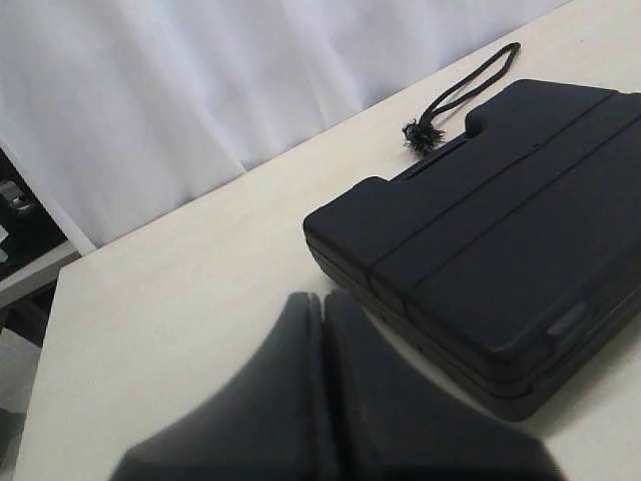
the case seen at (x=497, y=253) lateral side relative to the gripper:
right
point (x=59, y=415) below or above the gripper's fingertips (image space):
below
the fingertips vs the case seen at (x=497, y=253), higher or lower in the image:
lower
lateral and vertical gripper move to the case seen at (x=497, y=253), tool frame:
right 4.0 inches / down 1.9 inches
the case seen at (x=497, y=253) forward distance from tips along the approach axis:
6.3 inches
